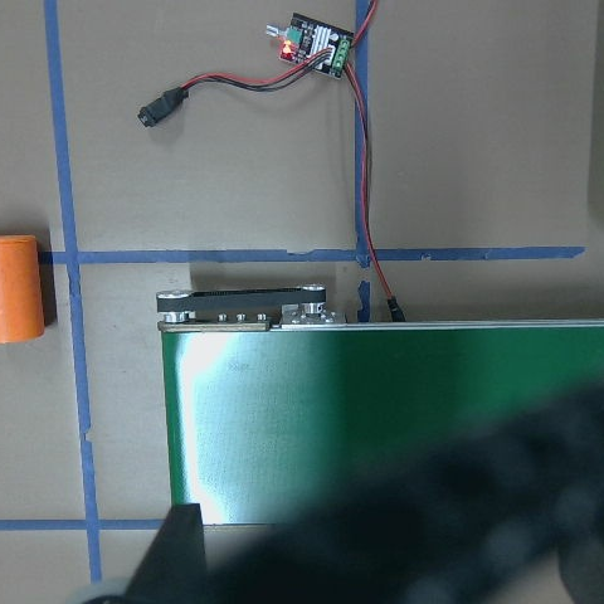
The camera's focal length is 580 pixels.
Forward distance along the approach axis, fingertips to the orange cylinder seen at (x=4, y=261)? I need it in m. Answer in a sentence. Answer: In the pointing direction, the distance still to close between the jaws and the orange cylinder seen at (x=4, y=261) is 0.292 metres.
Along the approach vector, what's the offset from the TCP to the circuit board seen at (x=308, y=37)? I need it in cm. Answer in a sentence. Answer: Along the tool axis, the circuit board seen at (x=308, y=37) sits beyond the tool tip by 31.8 centimetres.
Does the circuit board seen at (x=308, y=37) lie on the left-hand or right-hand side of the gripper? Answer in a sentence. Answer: The circuit board seen at (x=308, y=37) lies to the gripper's left.
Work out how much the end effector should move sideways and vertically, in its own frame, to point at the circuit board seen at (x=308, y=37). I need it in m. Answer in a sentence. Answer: Aligning the claw with the circuit board seen at (x=308, y=37) in the gripper frame takes 0.032 metres to the left and 0.229 metres up.
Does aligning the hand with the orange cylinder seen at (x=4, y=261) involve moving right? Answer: No.
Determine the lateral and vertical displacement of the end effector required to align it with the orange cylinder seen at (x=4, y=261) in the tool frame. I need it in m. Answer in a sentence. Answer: In gripper coordinates, pointing the fingers straight at the orange cylinder seen at (x=4, y=261) calls for a shift of 0.264 metres to the left and 0.058 metres up.
